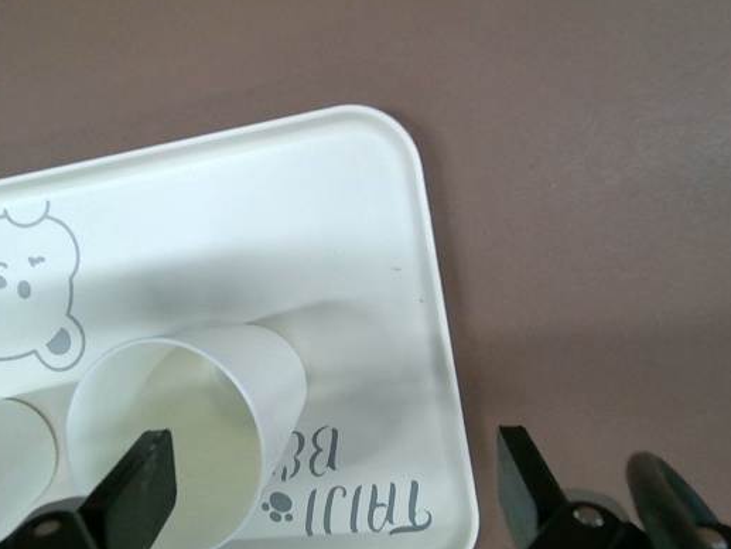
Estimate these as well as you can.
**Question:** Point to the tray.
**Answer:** [270, 221]

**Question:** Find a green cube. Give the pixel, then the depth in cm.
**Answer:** I don't see any green cube in this image.

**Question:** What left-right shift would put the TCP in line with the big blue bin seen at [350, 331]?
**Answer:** I can't find the big blue bin in this picture.

